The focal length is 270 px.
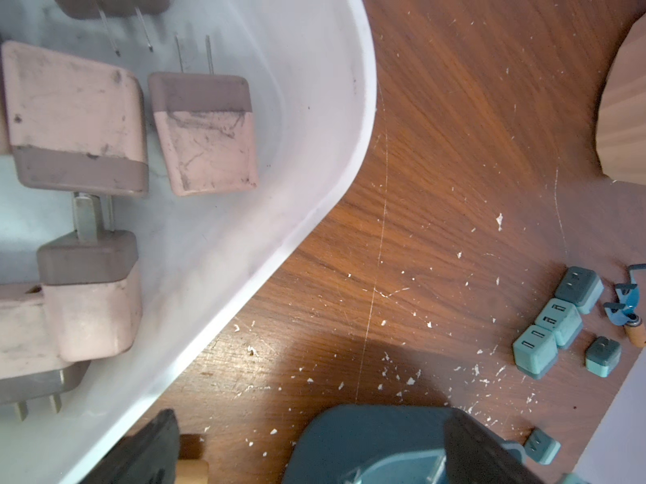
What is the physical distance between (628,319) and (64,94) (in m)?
0.691

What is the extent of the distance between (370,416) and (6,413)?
0.222 meters

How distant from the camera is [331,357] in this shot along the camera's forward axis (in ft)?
0.705

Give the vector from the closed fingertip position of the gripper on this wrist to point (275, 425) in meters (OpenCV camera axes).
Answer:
(-0.032, 0.080, 0.112)

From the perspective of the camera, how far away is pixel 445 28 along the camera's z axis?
194 mm

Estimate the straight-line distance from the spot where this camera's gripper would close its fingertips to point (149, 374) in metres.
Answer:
0.067

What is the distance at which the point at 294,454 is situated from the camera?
206 mm

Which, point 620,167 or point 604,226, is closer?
point 620,167

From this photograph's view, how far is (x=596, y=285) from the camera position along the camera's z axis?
332 mm

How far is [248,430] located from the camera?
0.194m

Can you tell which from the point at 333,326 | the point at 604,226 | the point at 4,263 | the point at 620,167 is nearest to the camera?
the point at 4,263

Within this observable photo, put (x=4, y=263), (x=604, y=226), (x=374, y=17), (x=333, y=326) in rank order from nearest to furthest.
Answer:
1. (x=4, y=263)
2. (x=374, y=17)
3. (x=333, y=326)
4. (x=604, y=226)

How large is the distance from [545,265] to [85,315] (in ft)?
1.349

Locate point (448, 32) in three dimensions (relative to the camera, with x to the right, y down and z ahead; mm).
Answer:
(84, -133, 196)

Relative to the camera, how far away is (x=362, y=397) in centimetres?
24.2

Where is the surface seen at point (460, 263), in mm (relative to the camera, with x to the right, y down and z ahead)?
(126, 20, 259)

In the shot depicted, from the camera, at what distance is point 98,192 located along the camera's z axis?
0.341ft

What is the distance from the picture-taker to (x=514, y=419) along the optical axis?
1.285ft

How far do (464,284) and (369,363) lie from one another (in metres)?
0.118

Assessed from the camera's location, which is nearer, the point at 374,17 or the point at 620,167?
the point at 374,17

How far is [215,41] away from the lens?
134 mm

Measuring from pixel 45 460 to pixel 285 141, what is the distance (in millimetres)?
176

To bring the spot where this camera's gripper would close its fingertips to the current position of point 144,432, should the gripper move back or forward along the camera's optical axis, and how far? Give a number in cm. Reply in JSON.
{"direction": "back", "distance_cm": 1.9}

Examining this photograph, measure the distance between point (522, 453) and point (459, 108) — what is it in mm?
298

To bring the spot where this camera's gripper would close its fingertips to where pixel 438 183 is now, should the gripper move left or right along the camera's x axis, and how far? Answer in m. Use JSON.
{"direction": "right", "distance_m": 0.096}

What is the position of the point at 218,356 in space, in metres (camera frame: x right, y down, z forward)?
(-0.069, 0.071, 0.172)

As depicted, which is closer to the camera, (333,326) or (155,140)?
(155,140)
